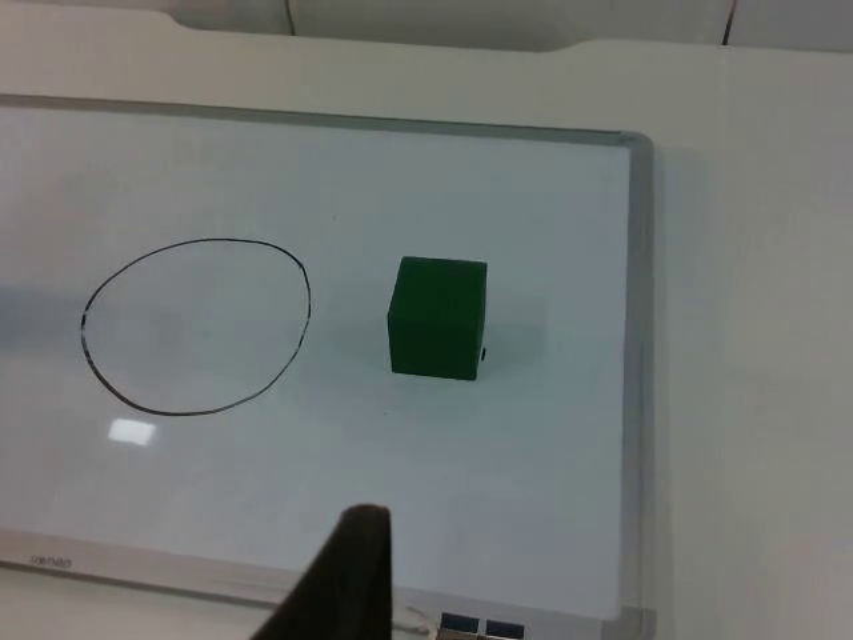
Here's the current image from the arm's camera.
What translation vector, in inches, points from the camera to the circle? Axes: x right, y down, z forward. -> (-5.6, -0.4, 19.8)
